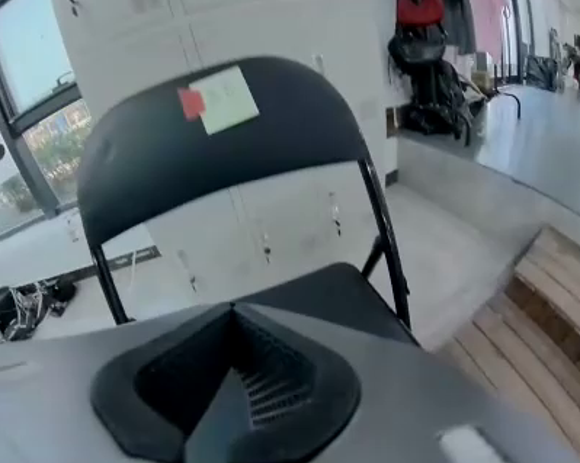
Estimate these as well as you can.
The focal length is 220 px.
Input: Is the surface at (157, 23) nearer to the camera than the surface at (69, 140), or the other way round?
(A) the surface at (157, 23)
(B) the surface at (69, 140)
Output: (A) the surface at (157, 23)
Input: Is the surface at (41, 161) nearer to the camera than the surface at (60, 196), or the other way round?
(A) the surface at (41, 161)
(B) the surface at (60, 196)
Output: (A) the surface at (41, 161)
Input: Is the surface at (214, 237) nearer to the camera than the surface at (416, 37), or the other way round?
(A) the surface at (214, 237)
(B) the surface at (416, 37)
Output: (A) the surface at (214, 237)
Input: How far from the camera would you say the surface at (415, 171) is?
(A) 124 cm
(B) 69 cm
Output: (A) 124 cm
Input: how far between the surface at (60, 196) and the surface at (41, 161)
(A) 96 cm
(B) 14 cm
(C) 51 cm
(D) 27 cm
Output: (D) 27 cm
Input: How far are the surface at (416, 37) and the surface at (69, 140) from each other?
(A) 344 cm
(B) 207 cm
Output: (B) 207 cm
